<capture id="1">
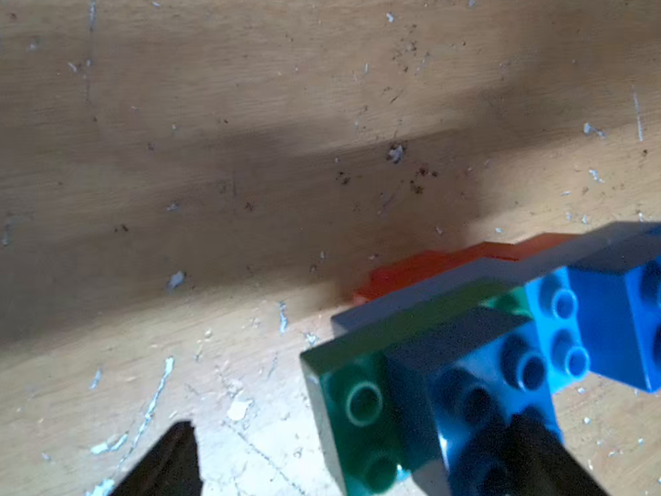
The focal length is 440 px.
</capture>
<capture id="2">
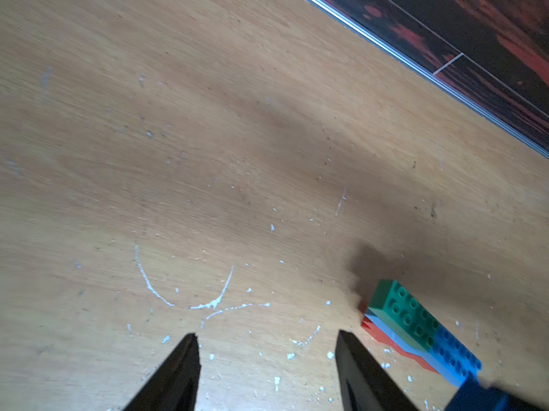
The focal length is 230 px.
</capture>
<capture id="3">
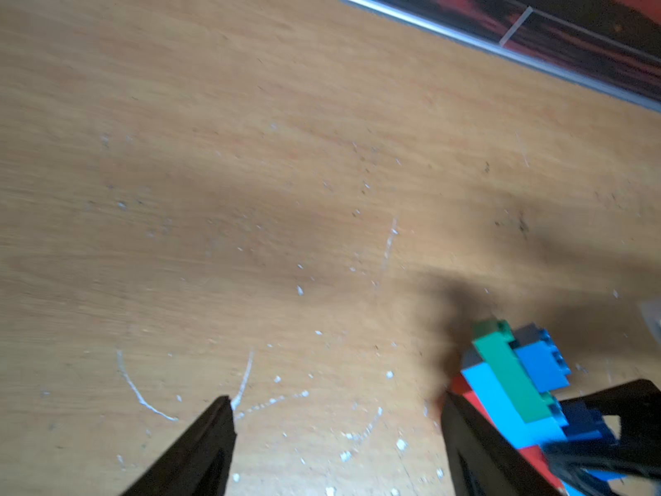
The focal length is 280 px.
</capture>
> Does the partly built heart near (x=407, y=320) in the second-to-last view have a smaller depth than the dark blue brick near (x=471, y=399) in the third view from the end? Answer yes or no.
No.
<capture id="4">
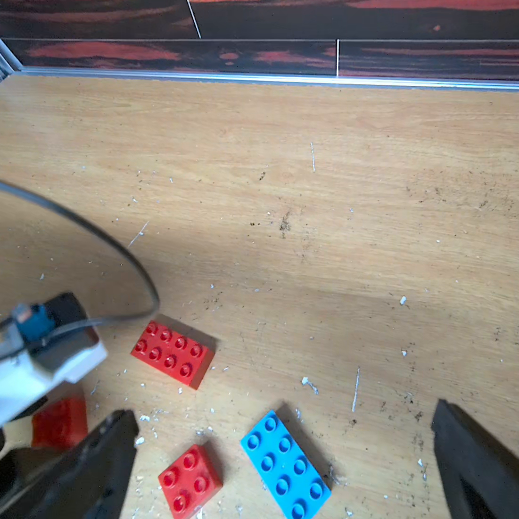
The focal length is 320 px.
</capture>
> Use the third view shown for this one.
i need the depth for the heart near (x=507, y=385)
7.6 inches.
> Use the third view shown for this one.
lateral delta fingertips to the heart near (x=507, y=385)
4.8 inches to the right.
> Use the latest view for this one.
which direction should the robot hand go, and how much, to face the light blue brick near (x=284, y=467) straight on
0.2 inches to the right; 5.4 inches down.
